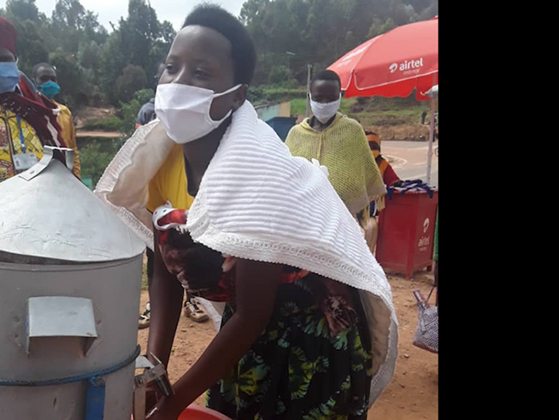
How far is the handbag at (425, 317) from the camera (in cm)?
307.4
